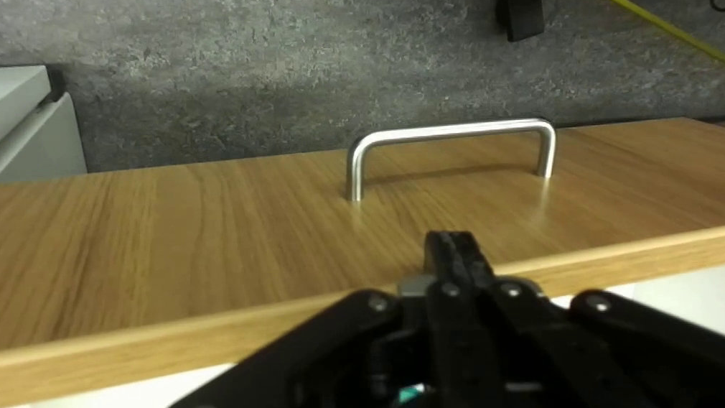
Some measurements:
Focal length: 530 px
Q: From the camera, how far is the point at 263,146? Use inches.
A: About 39.6 in
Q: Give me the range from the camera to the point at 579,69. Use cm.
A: About 116.5 cm
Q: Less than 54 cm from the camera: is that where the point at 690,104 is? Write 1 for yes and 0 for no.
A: 0
